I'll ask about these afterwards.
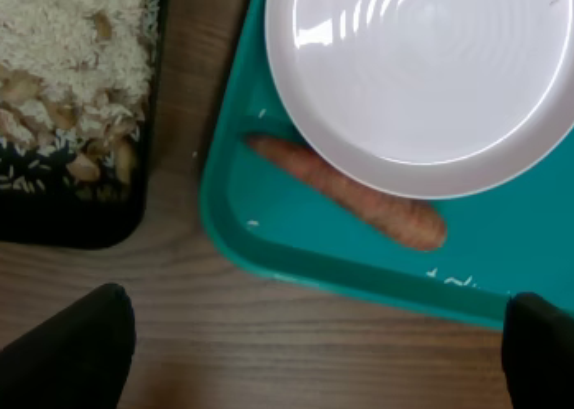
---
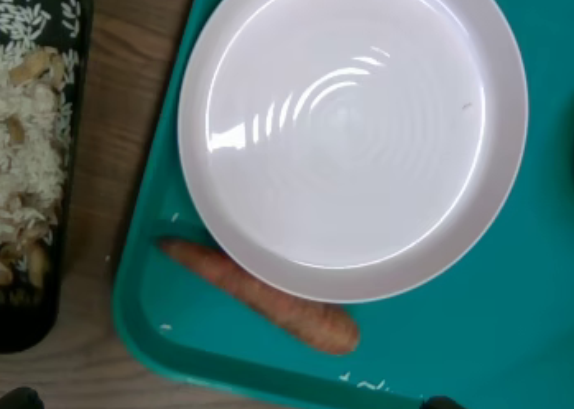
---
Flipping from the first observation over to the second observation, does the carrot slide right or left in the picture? left
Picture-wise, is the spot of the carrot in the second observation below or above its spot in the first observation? below
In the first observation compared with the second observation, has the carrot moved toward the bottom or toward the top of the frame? toward the top
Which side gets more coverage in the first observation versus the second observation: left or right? left
